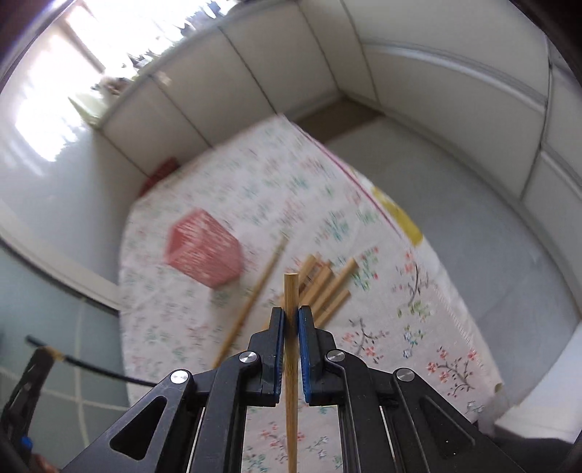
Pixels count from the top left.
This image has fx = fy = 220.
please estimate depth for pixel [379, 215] 0.27 m
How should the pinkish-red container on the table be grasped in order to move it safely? It should be held gently by its sides and kept upright.
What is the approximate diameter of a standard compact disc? About 12 centimetres
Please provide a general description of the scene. A table covered with a floral cloth holds a pinkish-red container and some slender wooden items. A black gripper is visible in the foreground, with a light wooden stick at its fingers. Pale surfaces and a grey floor surround the table.
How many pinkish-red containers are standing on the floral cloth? One container
